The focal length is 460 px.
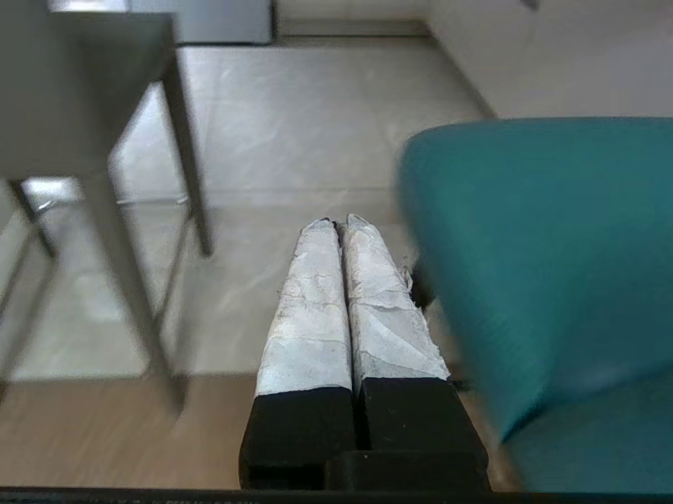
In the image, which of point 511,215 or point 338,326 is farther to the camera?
point 511,215

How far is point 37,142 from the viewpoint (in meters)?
0.423

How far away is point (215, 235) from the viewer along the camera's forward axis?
47.38 inches

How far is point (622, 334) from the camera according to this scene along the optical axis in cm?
26.1

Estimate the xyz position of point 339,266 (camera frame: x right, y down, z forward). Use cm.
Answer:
(0.1, 0.4, 11.5)

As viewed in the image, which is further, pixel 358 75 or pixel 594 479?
pixel 358 75

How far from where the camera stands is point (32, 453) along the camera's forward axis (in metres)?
0.756

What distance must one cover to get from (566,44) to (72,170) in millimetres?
1229

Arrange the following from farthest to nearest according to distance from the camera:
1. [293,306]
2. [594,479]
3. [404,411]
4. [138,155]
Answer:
[138,155], [594,479], [293,306], [404,411]

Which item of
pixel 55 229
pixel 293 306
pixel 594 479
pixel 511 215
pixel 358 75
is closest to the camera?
pixel 293 306

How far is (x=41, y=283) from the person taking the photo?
102.8cm

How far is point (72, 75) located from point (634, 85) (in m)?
1.068

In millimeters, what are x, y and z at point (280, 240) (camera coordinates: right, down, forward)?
(-149, -32, 1210)

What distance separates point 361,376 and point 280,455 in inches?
0.83

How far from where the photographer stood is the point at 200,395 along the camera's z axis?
0.872 metres

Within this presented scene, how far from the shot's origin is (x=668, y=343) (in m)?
0.255

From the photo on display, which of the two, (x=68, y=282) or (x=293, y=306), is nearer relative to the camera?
(x=293, y=306)

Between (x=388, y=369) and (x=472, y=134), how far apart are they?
0.384 meters

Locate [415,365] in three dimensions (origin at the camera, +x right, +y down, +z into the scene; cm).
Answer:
(1.4, 2.1, 8.4)

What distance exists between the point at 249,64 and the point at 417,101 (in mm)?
761

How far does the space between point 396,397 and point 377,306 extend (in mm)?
24

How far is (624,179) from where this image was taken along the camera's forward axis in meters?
0.376

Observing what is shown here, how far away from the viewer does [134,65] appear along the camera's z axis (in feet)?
1.871
